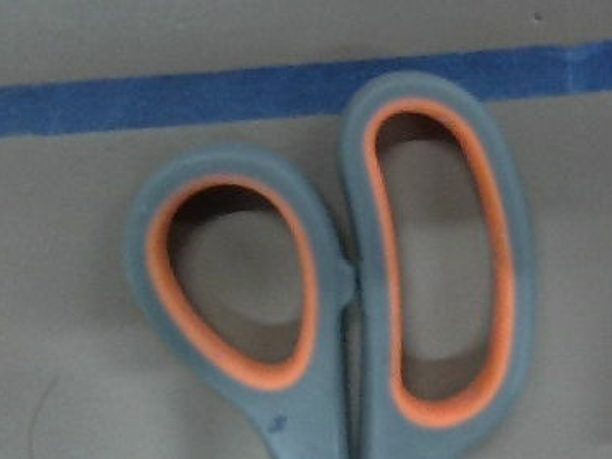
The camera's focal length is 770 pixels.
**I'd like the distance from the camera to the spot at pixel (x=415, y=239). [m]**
0.156 m

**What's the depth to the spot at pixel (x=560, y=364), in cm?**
15.9 cm

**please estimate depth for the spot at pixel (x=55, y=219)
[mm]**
156 mm

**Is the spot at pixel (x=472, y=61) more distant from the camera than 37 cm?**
nope

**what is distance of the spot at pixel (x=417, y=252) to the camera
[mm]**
157 mm

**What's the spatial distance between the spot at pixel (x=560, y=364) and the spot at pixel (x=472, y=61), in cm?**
6.6 cm

